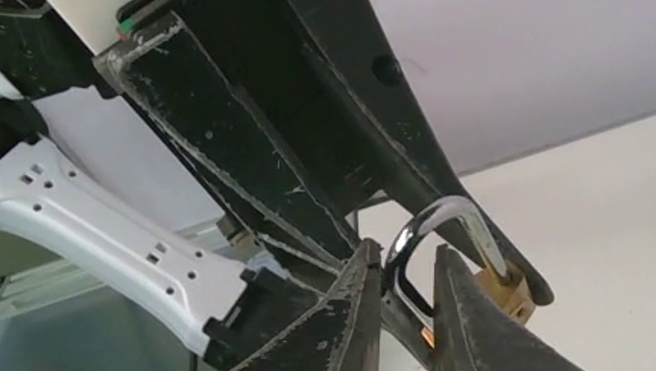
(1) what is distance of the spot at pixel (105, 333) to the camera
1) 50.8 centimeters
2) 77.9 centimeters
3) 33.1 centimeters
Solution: 2
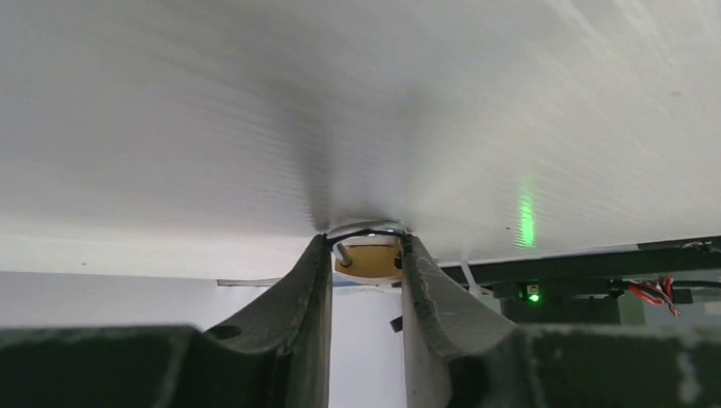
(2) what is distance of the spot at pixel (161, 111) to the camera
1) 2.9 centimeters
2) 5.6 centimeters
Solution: 2
